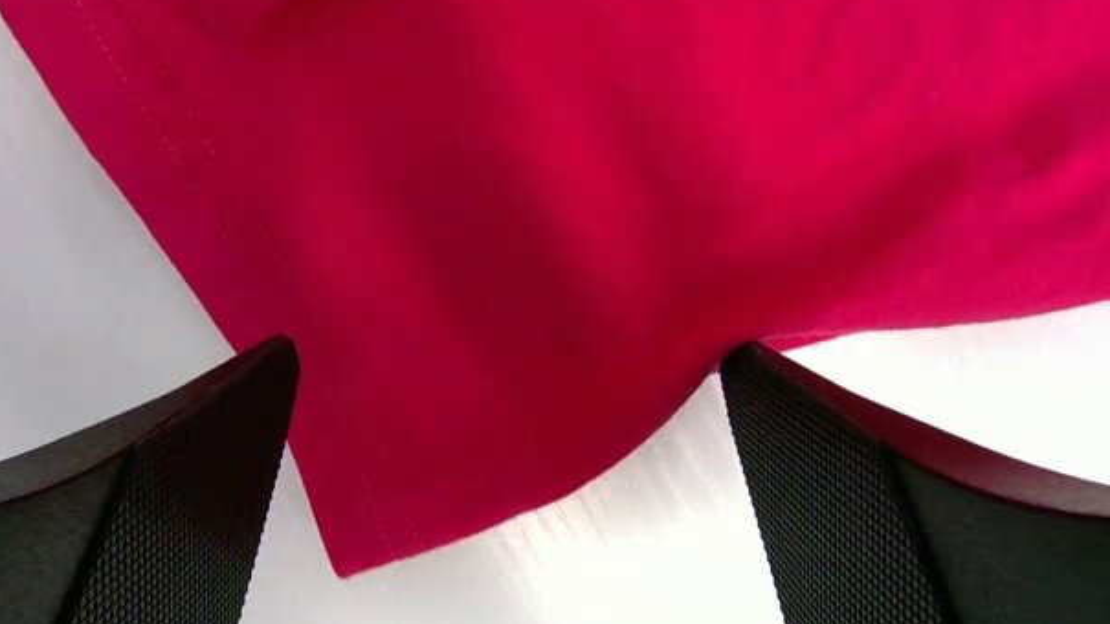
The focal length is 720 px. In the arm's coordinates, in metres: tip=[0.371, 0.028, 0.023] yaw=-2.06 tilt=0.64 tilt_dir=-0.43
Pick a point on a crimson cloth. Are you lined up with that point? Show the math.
Crimson cloth: at (525, 120)
Going straight down, the gripper lands at: (510, 346)
Offset right in the picture ≈ 0.003 m
Offset up in the picture ≈ 0.048 m
Picture right, in the arm's axes = (cos(yaw), sin(yaw)) = (cos(-2.06), sin(-2.06)) = (-0.470, -0.883)
Picture up, in the arm's axes = (-sin(yaw), cos(yaw)) = (0.883, -0.470)
Move = offset right × picture right + offset up × picture up = 0.003 × (-0.470, -0.883) + 0.048 × (0.883, -0.470) = (0.041, -0.025) m
Target = tip + move = (0.371, 0.028) + (0.041, -0.025) = (0.412, 0.003) m
Length of the move = √(0.041² + (-0.025)²) = 0.048 m
Lined up (within 0.02 m)? 0.048 ≥ 0.02, so no
